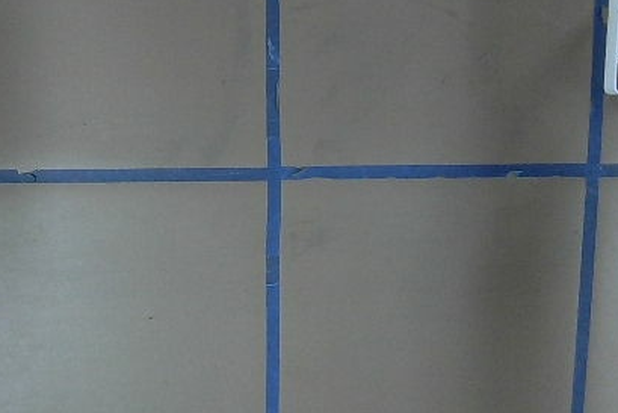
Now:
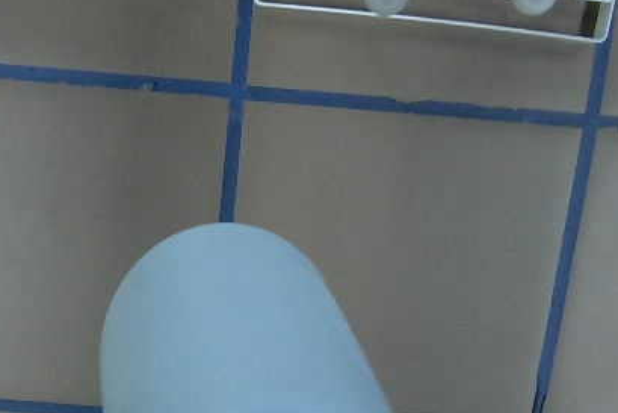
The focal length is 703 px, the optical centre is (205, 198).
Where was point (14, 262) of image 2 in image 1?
[396, 342]
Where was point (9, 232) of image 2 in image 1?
[392, 315]
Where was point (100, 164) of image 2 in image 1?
[473, 246]
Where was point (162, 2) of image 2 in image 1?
[525, 99]
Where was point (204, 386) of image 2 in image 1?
out of view
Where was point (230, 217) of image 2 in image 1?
[591, 283]
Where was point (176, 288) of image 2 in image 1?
out of view
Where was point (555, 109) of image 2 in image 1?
out of view
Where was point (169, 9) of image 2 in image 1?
[531, 105]
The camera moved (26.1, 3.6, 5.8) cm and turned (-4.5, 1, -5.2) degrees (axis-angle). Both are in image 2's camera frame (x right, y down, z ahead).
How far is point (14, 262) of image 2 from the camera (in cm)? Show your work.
Same point in image 1: (396, 342)
Lens distortion: small
Without the rotation = (396, 342) rotated by (4.5, -1, 5.2) degrees = (369, 301)
Parallax in x = 369 - 14 = 355 px
Pixels from centre = 369 - 205 = 164 px
Depth = (focal length × move right - pixels from centre × move ahead) / parallax = (703 × 26.1 - 164 × 5.8) / 355 = (18348.3 - 951.2) / 355 = 17397.1 / 355 = 49.0 cm
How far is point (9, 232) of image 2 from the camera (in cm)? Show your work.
Same point in image 1: (392, 315)
Lens distortion: small
Without the rotation = (392, 315) rotated by (4.5, -1, 5.2) degrees = (368, 274)
Parallax in x = 368 - 9 = 359 px
Pixels from centre = 368 - 205 = 163 px
Depth = (focal length × move right - pixels from centre × move ahead) / parallax = (703 × 26.1 - 163 × 5.8) / 359 = (18348.3 - 945.4) / 359 = 17402.9 / 359 = 48.5 cm
